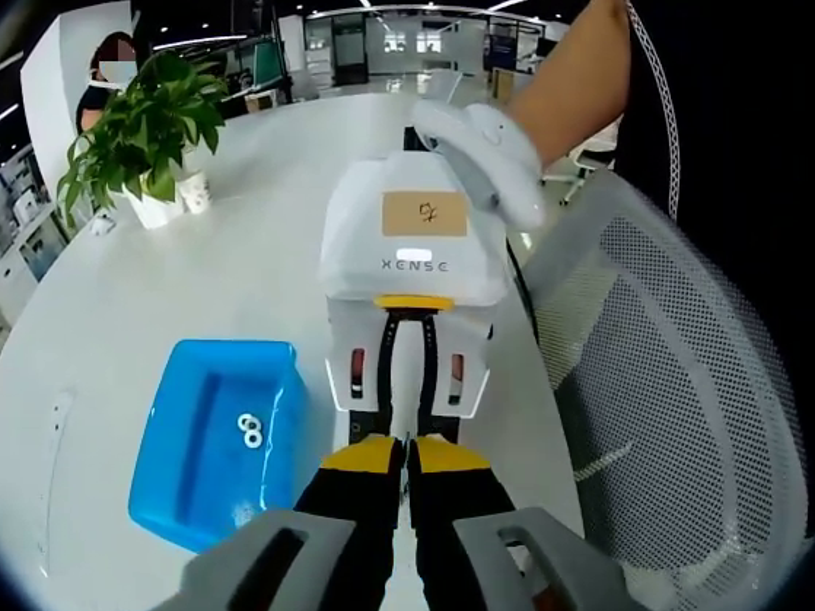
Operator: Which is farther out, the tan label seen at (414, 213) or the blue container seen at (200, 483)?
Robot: The blue container lies farther out.
